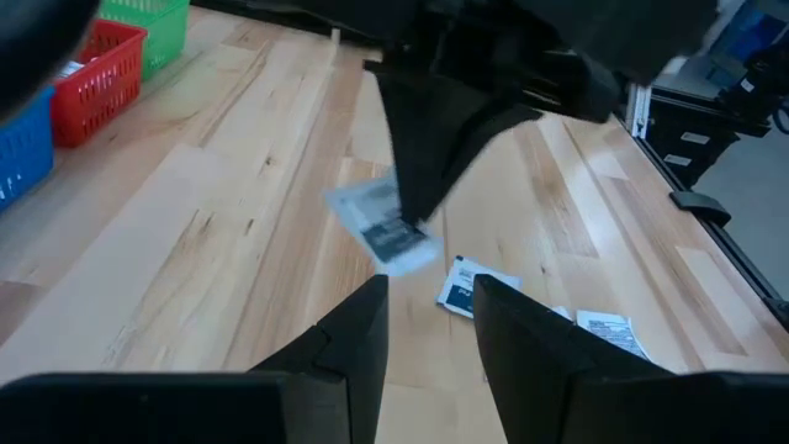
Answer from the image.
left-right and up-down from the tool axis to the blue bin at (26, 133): 9.0 inches to the left and 1.1 inches up
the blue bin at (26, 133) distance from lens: 9.2 inches
